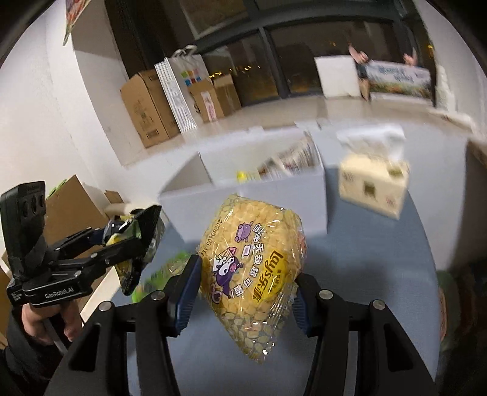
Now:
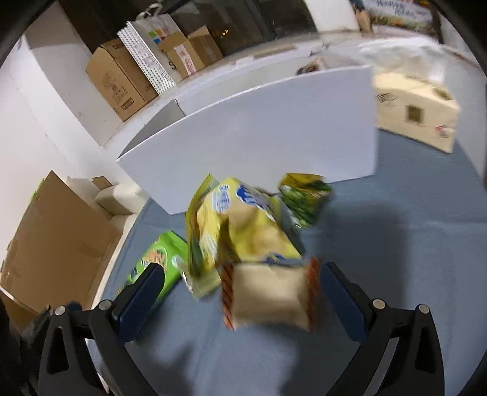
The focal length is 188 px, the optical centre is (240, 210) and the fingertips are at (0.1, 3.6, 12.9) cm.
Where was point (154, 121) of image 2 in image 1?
[183, 171]
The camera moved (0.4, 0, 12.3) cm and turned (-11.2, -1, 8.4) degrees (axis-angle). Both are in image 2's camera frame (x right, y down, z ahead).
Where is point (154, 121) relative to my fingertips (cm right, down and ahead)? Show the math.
Match in image 1: (183, 171)
Lens distortion: too large to triangulate
Depth ≈ 26.2 cm
Right of the camera ≈ -14.2 cm
Down from the camera ≈ -14.8 cm
Offset = (right, down, depth) - fingertips = (-14.2, -14.8, 26.2) - (0.1, 3.6, 12.9) = (-14.3, -18.4, 13.3) cm
Would the fingertips close on that exact spot? no
